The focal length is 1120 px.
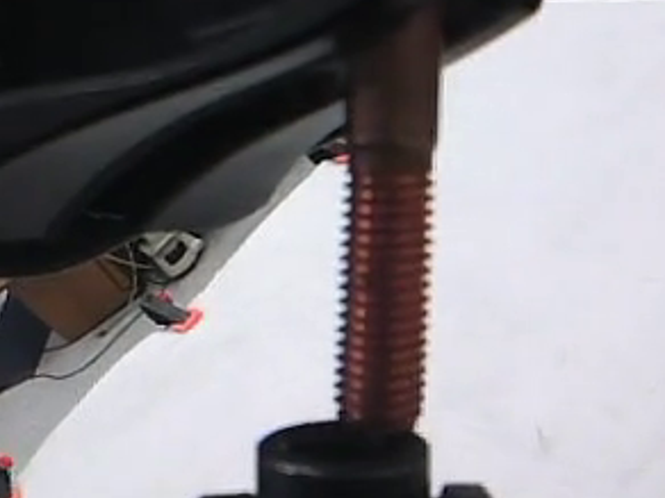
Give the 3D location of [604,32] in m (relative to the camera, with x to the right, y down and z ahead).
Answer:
(0.165, -0.131, 0.679)

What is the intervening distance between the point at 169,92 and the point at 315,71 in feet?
0.055

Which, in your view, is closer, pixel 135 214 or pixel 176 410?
pixel 135 214

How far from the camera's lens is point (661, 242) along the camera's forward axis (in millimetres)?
510

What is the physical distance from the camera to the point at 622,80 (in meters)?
0.629

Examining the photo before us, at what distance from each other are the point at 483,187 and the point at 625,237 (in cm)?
11.5

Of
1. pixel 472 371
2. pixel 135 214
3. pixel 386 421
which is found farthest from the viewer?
pixel 472 371

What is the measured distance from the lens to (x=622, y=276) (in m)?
0.507

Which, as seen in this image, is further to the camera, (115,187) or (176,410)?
(176,410)

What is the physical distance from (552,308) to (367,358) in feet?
1.358

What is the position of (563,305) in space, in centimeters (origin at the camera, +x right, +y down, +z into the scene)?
(10.6, 2.6, 51.3)

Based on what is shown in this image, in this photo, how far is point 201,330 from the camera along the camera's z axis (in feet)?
2.222

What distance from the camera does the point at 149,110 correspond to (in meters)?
0.126

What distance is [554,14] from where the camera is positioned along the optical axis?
2.399 ft

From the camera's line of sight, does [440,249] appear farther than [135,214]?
Yes

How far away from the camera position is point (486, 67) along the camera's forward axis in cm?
72.9

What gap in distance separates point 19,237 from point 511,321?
397 millimetres

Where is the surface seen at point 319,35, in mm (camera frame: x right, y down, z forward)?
(-1, -21, 112)

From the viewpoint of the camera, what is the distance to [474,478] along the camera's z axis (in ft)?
1.522

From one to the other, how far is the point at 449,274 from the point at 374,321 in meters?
0.471

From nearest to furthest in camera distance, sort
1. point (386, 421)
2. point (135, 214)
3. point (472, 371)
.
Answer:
point (386, 421) → point (135, 214) → point (472, 371)

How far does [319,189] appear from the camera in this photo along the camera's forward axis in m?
0.729

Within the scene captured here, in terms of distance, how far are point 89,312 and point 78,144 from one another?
7.781 feet
